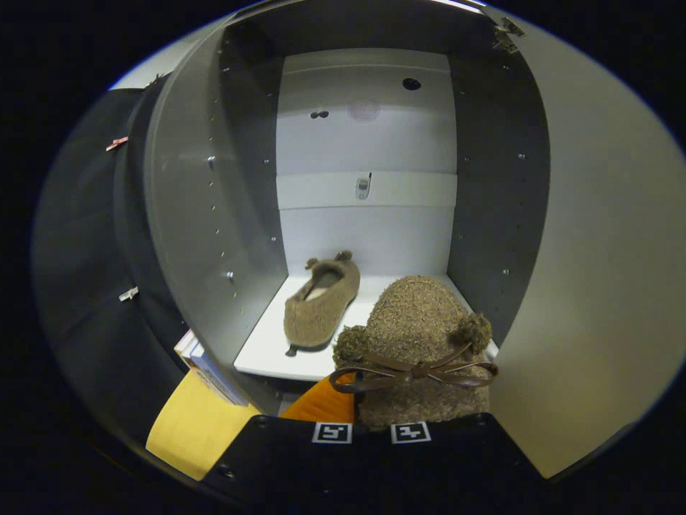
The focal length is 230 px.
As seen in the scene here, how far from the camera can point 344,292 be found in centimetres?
31.8

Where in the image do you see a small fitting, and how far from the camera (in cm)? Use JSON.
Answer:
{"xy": [362, 187], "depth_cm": 40.0}

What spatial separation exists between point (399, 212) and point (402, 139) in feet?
0.507

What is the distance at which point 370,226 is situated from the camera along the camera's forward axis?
1.418 feet

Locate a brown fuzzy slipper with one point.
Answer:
[419, 335]

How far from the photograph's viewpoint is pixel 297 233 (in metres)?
0.455

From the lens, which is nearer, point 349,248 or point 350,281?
point 350,281

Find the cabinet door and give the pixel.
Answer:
(612, 285)

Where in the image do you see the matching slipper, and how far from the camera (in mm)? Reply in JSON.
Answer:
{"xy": [319, 304], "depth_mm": 265}

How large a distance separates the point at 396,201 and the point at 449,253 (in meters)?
0.161

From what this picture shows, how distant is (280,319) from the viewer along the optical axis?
1.083 feet

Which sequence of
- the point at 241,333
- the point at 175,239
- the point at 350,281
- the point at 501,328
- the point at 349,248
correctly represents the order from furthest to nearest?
the point at 349,248 → the point at 350,281 → the point at 241,333 → the point at 501,328 → the point at 175,239

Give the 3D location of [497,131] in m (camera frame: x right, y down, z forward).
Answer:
(0.182, -0.183, 0.201)

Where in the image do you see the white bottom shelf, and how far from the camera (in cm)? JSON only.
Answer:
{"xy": [264, 350], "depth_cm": 26.4}

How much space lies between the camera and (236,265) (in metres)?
0.294

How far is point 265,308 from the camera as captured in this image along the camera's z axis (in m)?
0.369

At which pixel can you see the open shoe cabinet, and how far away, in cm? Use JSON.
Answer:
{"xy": [246, 214], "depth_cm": 31.8}

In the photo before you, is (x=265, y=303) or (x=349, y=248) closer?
(x=265, y=303)

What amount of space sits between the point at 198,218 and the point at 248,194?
119 millimetres

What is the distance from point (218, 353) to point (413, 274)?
1.281 ft

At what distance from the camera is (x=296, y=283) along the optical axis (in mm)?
456

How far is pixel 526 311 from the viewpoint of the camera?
17.2cm

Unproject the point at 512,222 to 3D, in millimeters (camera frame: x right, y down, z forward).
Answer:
(186, -48, 208)
